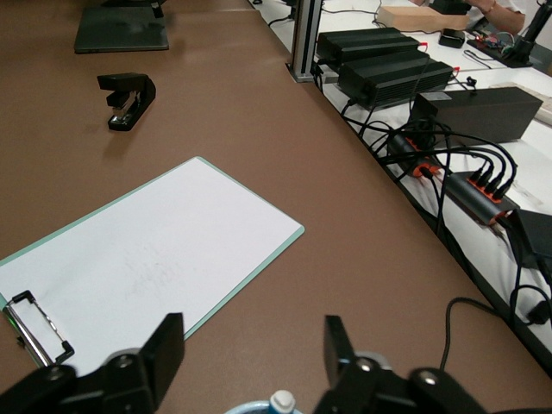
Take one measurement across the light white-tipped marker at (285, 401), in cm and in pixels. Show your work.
Actual size ≈ 1.6 cm
Edges: (269, 401), (295, 401)
Size in pixels = 295 − 269 = 26 px
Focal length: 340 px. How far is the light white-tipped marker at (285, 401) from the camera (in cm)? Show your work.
Depth = focal length × actual size ÷ size in pixels = 340 × 1.6 ÷ 26 = 20.9 cm
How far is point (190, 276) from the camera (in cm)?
38.3
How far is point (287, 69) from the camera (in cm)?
80.8
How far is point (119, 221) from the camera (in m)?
0.432
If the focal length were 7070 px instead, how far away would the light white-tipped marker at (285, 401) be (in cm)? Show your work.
Depth = focal length × actual size ÷ size in pixels = 7070 × 1.6 ÷ 26 = 435.1 cm
